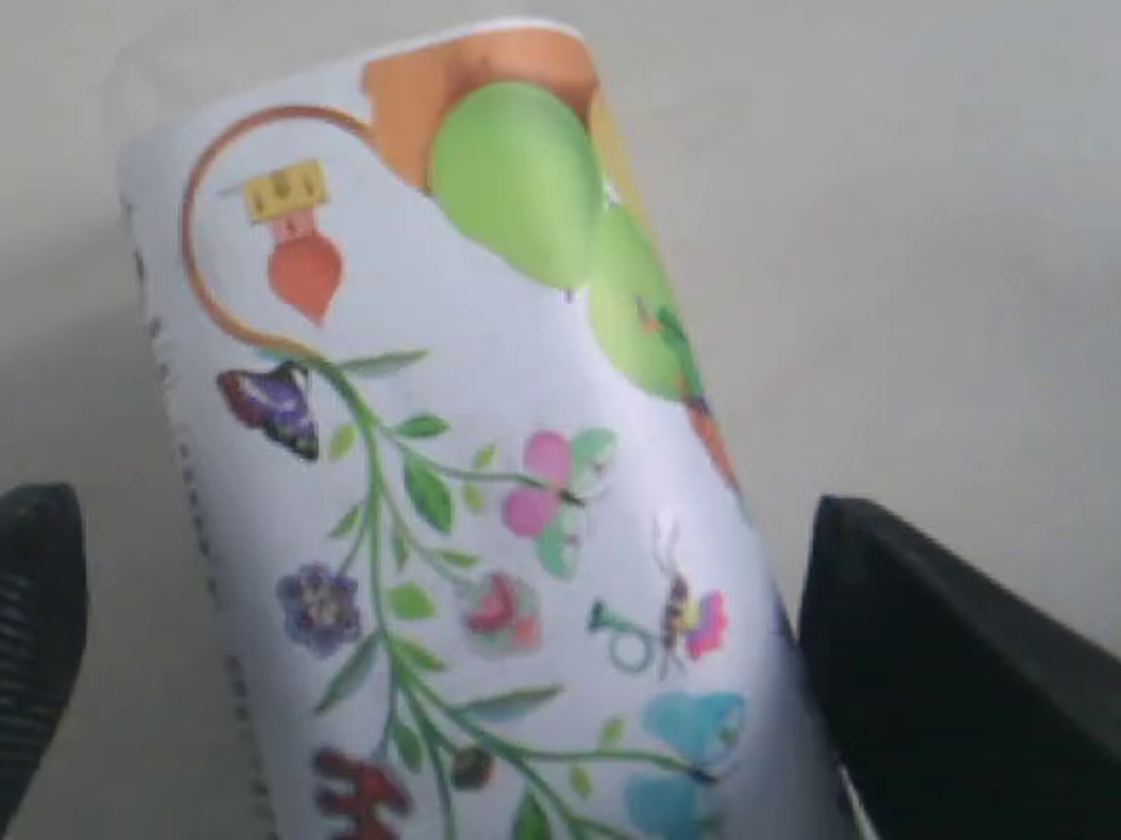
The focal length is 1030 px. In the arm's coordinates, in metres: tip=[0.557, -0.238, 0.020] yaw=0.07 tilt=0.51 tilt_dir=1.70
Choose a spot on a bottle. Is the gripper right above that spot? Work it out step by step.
Bottle: at (503, 625)
Spot straight below the gripper: (460, 565)
Offset right in the picture ≈ 0.004 m
Offset up in the picture ≈ -0.001 m
Picture right, in the arm's axes = (cos(yaw), sin(yaw)) = (cos(0.07), sin(0.07)) = (0.998, 0.070)
Picture up, in the arm's axes = (-sin(yaw), cos(yaw)) = (-0.070, 0.998)
Move = offset right × picture right + offset up × picture up = 0.004 × (0.998, 0.070) + (-0.001) × (-0.070, 0.998) = (0.004, -0.001) m
Target = tip + move = (0.557, -0.238) + (0.004, -0.001) = (0.561, -0.239) m
Length of the move = √(0.004² + (-0.001)²) = 0.004 m
Lined up (within 0.02 m)? 0.004 < 0.02, so yes
